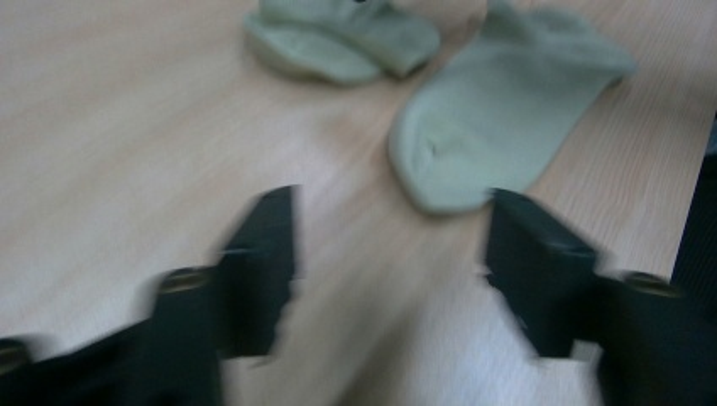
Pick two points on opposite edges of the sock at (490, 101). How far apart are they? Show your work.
Actual size ≈ 7.6 cm
Edges: (448, 63), (551, 156)
Apparent size = √((551 − 448)² + (156 − 63)²) = 139 px
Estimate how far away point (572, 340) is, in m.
0.071
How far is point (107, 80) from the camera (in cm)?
17.1
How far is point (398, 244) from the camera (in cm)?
14.3
